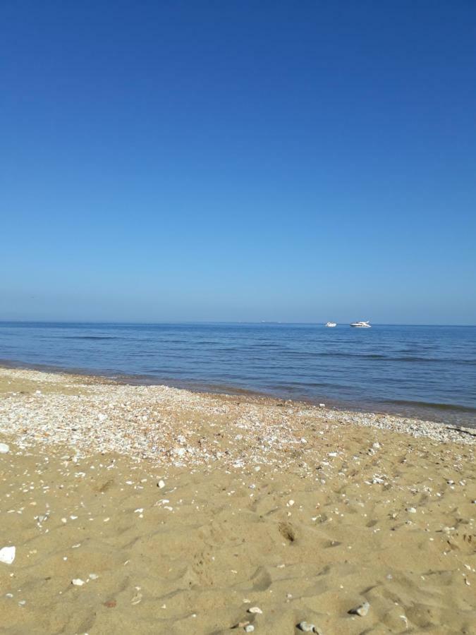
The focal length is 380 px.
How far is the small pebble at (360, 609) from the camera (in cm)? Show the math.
Edges: (348, 613), (369, 603)
Real span ≈ 22.2 cm
Span in the image = √((369 − 348)² + (613 − 603)²) = 23 px
Distance = focal length × real span / span in the image = 380 × 22.2 / 23 = 366.8 cm
